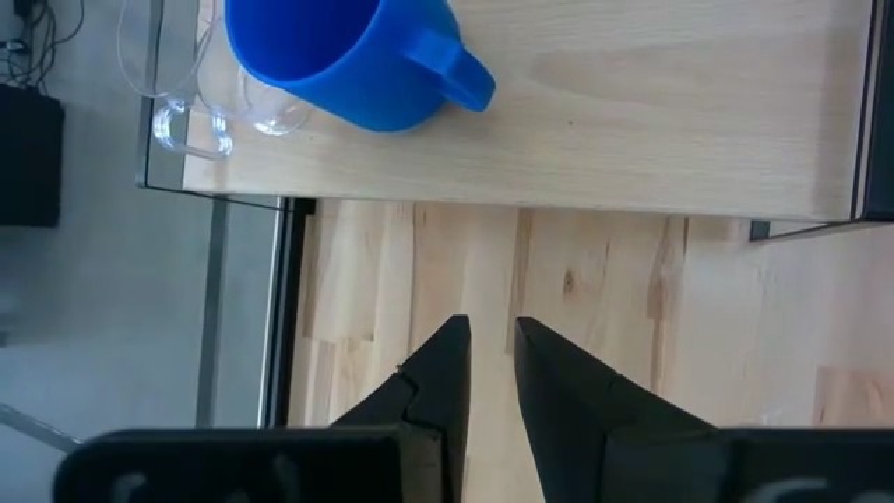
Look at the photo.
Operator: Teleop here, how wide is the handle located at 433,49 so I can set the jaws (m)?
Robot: 0.016
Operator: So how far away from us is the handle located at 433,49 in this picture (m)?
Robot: 0.184
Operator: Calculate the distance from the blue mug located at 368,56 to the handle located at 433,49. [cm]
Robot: 2.7
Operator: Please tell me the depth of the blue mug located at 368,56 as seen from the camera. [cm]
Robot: 17.6
